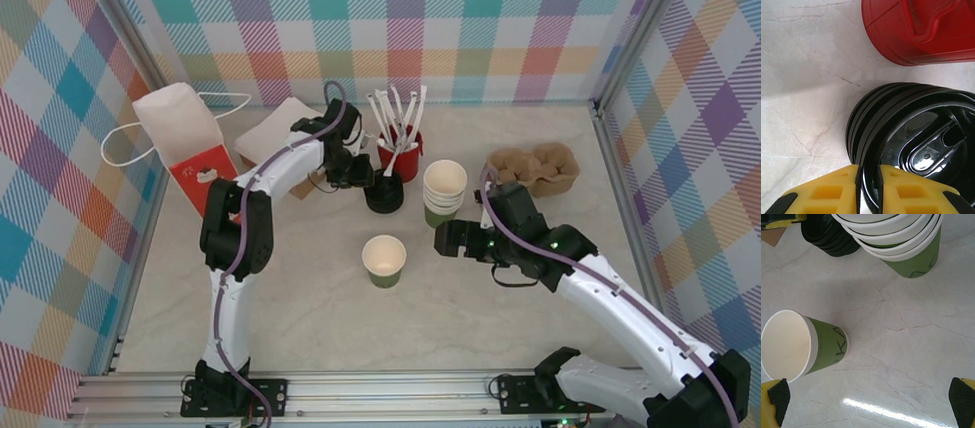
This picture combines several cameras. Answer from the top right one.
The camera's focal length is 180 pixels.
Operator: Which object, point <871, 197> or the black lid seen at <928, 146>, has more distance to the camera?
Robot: The black lid seen at <928, 146>.
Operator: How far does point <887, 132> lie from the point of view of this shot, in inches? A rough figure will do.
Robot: 3 inches.
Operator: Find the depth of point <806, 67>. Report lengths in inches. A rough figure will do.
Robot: 5 inches.
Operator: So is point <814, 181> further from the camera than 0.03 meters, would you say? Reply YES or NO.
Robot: YES.
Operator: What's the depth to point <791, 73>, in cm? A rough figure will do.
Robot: 13 centimeters.
